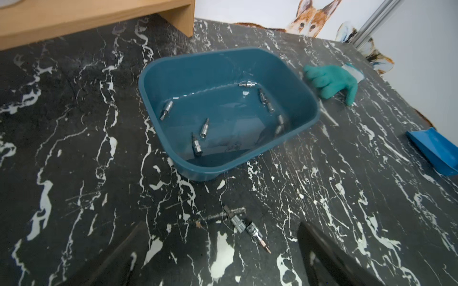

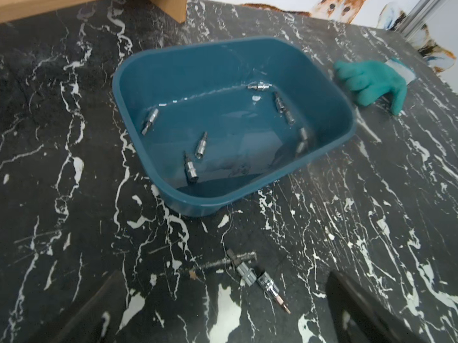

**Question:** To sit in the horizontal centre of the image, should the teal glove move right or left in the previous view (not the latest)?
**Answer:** left

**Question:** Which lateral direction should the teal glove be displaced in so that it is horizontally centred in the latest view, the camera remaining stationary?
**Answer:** left

